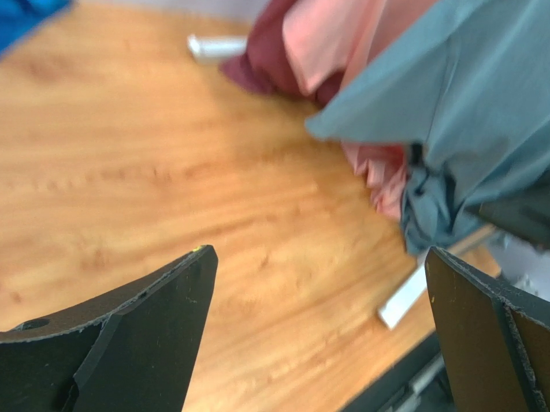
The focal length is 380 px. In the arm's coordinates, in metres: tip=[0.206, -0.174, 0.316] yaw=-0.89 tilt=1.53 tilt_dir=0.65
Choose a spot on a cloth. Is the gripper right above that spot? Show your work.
Cloth: pixel (503, 73)
Spot straight below the gripper: (163, 392)
Gap right in the image: about 0.275 m
Gap up in the image: about 0.354 m
Image right, in the arm's axes = (cos(yaw), sin(yaw)) = (cos(-0.89), sin(-0.89)) = (0.629, -0.777)
Image up, in the arm's axes = (-sin(yaw), cos(yaw)) = (0.777, 0.629)
Move = gap right * image right + gap up * image up = 0.275 * (0.629, -0.777) + 0.354 * (0.777, 0.629) = (0.448, 0.009) m
Goal = tip + move = (0.206, -0.174) + (0.448, 0.009) = (0.654, -0.165) m
Length of the move = sqrt(0.448^2 + 0.009^2) = 0.448 m
Lined up (within 0.02 m)? 0.448 >= 0.02, so no
